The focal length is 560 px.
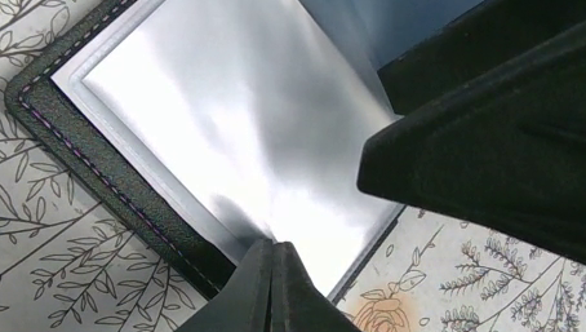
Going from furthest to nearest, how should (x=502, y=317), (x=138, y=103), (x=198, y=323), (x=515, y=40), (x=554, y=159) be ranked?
(x=502, y=317) > (x=515, y=40) > (x=138, y=103) > (x=554, y=159) > (x=198, y=323)

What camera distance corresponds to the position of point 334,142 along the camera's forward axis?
16.3cm

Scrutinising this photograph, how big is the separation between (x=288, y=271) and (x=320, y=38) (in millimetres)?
74

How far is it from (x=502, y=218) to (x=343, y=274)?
6.2 cm

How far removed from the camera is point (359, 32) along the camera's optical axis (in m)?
0.17

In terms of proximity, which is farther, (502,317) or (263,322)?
(502,317)

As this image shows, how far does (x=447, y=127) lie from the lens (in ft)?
0.37

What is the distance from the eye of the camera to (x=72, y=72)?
0.13 m

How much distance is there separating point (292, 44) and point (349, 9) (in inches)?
0.93

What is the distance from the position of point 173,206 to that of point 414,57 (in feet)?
0.27

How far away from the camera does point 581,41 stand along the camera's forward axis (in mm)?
100

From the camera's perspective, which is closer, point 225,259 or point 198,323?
point 198,323

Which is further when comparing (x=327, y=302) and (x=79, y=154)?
(x=79, y=154)

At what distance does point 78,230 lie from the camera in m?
0.13

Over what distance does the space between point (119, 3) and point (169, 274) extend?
6.8 centimetres

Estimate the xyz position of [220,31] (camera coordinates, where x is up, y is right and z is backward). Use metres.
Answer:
(0.035, -0.019, -0.145)

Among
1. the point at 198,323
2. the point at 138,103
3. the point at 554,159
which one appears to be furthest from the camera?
the point at 138,103

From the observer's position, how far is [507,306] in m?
0.21

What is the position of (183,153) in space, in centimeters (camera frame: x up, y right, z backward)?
(0.3, -2.7, -13.9)

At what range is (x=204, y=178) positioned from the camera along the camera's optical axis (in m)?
0.14

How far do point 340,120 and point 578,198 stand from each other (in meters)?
0.07

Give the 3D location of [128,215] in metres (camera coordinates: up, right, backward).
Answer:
(-0.012, -0.040, -0.133)

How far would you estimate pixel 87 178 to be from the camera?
12.9 cm
